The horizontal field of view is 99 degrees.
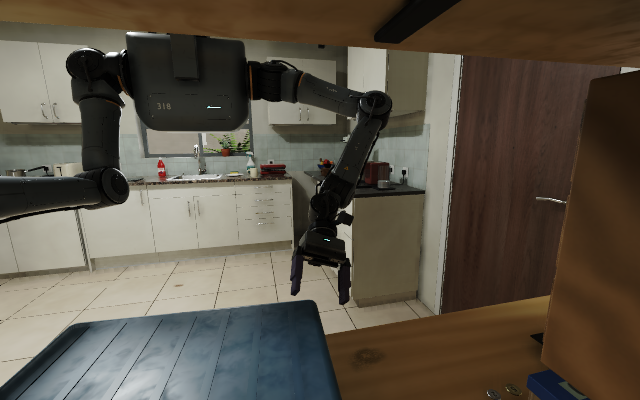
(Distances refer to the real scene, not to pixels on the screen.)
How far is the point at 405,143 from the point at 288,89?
5.544ft

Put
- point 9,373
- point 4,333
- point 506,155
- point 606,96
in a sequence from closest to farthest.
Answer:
1. point 606,96
2. point 506,155
3. point 9,373
4. point 4,333

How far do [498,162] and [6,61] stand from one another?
4.126 meters

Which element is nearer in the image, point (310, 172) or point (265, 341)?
point (265, 341)

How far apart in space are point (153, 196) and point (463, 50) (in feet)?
10.319

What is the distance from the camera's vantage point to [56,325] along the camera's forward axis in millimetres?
1967

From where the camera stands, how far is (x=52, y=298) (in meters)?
2.318

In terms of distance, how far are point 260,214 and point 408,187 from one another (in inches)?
65.50

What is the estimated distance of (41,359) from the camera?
410 mm

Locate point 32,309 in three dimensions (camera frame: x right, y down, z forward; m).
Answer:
(-2.286, 0.871, 2.164)

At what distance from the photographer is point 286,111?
3.171 m

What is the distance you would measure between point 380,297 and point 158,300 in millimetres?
1831

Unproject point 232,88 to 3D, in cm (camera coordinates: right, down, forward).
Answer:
(-26.3, -33.5, 81.7)

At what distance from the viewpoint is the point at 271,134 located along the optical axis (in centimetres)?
349.7

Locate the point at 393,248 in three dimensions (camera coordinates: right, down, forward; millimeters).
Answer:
(566, 374, 2098)

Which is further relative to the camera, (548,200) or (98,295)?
(98,295)

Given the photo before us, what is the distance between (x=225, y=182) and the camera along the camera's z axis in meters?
2.925

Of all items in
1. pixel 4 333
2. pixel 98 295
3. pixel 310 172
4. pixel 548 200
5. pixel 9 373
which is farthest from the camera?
pixel 310 172

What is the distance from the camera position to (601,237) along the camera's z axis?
0.164 m

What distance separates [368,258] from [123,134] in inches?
120.58

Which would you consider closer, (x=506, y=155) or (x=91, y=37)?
(x=506, y=155)

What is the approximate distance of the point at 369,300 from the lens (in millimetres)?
2138

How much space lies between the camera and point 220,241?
303.4cm
